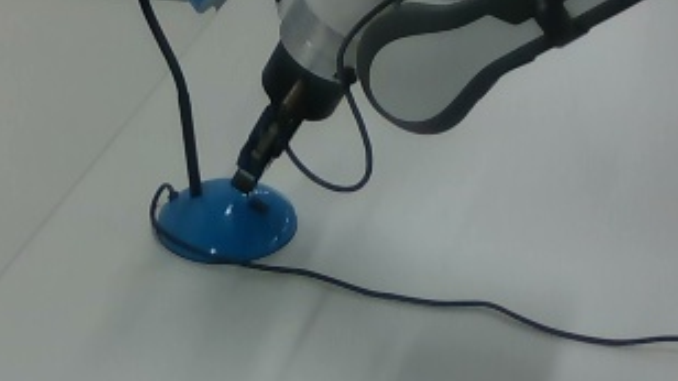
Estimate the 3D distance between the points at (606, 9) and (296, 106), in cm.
31.6
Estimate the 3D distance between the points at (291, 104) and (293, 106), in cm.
0.3
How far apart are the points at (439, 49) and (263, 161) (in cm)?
25.1
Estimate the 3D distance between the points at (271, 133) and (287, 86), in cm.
4.9
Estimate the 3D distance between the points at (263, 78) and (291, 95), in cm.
3.8
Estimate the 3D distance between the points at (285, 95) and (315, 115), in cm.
3.3
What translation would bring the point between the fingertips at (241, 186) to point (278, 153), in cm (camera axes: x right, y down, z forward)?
3.2, -2.4, -6.5
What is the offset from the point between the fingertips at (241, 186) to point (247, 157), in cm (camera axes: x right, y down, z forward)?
0.2, -1.6, -10.2
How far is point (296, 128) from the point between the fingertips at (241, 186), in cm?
10.8
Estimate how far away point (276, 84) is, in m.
1.161
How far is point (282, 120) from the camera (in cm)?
117.5
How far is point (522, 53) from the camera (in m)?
0.949
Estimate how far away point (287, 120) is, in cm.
117.4
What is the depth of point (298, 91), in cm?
115.1
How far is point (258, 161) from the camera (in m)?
1.185
